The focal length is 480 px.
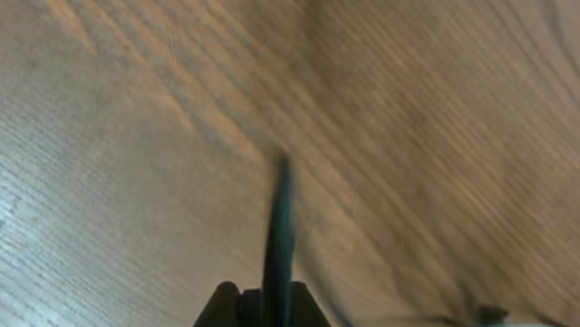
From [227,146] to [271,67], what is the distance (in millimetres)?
56

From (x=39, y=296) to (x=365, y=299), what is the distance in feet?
0.678

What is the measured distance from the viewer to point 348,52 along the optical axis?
309 mm

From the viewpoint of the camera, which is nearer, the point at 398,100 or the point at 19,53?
the point at 19,53

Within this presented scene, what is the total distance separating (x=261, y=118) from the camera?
0.295 meters

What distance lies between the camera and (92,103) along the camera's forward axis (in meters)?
0.262

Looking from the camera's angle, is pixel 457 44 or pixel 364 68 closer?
pixel 364 68

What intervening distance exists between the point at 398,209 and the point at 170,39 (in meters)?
0.188

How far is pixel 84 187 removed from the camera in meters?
0.267

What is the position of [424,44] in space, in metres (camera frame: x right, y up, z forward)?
(0.091, 0.081, 0.326)

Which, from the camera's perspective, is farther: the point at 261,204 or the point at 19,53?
the point at 261,204

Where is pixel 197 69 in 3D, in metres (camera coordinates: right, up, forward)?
(-0.055, 0.056, 0.279)

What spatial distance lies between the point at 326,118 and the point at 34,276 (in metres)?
0.197

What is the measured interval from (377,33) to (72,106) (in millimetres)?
194

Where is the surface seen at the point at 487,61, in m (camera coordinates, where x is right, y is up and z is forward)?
(0.140, 0.073, 0.344)

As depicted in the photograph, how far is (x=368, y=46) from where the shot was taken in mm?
313

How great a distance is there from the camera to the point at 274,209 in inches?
12.04

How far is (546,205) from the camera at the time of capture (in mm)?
377

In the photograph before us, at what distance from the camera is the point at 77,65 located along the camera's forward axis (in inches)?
10.13

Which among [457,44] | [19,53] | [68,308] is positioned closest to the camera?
[19,53]

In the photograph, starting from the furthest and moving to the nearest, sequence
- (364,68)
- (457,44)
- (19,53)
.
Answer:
(457,44) → (364,68) → (19,53)

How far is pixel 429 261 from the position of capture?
348 millimetres

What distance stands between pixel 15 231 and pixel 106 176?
0.058m
